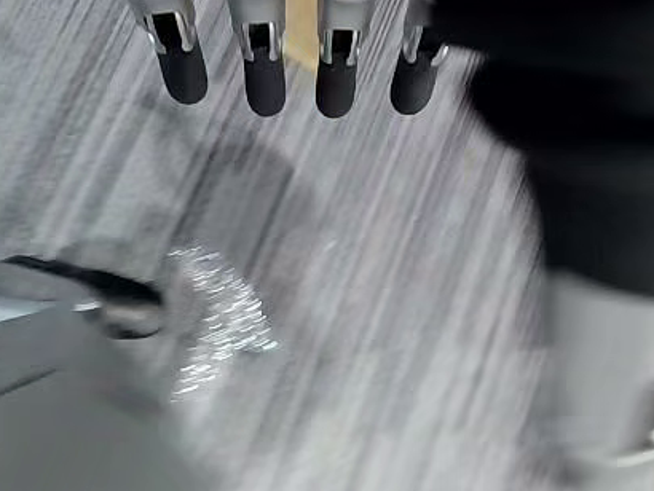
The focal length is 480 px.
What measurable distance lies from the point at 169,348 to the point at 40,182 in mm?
255

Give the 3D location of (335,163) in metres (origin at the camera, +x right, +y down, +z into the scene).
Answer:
(0.012, -0.114, 0.658)

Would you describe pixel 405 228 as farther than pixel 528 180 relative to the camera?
Yes

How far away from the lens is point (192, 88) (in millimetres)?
160

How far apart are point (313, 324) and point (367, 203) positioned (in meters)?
0.18

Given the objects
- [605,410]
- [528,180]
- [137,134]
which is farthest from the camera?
[137,134]

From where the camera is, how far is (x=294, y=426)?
629 mm

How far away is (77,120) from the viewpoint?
0.59 m

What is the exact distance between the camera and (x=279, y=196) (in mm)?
643

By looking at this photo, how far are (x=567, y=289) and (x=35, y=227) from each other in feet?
1.95

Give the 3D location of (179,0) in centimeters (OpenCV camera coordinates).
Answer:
(-4.0, -6.7, 12.9)

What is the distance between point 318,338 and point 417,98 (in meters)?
0.47

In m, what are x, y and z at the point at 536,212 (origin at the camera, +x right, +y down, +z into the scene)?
(0.066, -0.011, 0.152)

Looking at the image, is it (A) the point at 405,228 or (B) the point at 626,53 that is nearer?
(B) the point at 626,53

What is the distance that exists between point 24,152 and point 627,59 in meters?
0.66

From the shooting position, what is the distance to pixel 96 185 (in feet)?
1.95

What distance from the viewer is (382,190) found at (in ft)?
2.19

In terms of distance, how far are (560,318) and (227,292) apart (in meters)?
0.49

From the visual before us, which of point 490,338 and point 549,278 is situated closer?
point 549,278

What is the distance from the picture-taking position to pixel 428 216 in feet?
2.21

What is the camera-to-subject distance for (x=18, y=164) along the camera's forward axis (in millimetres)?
576

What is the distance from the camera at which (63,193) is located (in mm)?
585

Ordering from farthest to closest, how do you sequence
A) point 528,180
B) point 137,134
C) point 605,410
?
point 137,134 → point 605,410 → point 528,180
